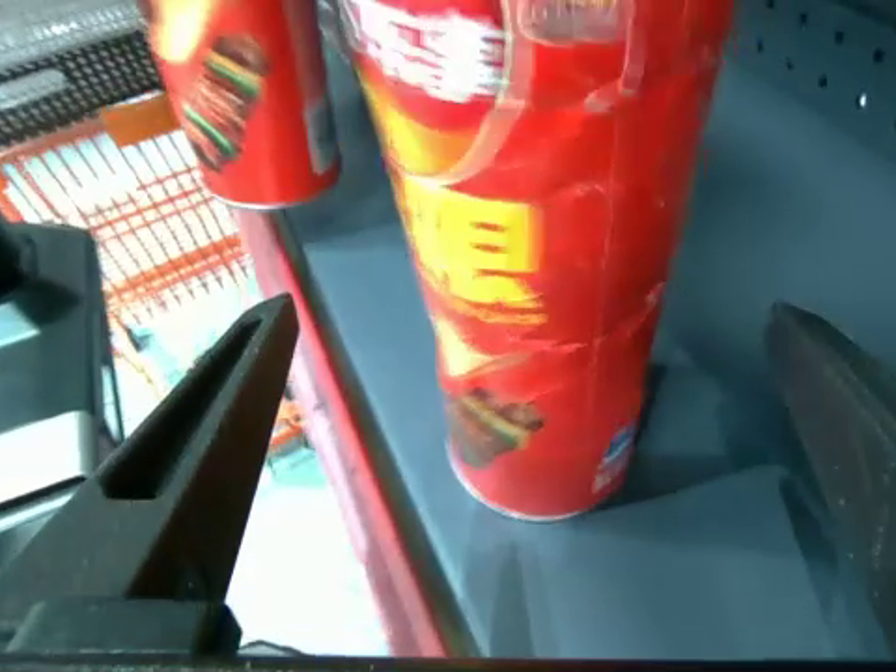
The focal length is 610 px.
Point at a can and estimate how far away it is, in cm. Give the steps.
Location: (239, 58)
Endpoints: (174, 109), (325, 86)
Size in pixels = sqrt((325 - 174)**2 + (109 - 86)**2) = 153 px
True size ~ 6.3 cm
Distance from the camera = focal length * true size / size in pixels = 610 * 6.3 / 153 = 25.1 cm
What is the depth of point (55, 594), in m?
0.063
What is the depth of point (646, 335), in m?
0.149
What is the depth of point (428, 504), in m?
0.221
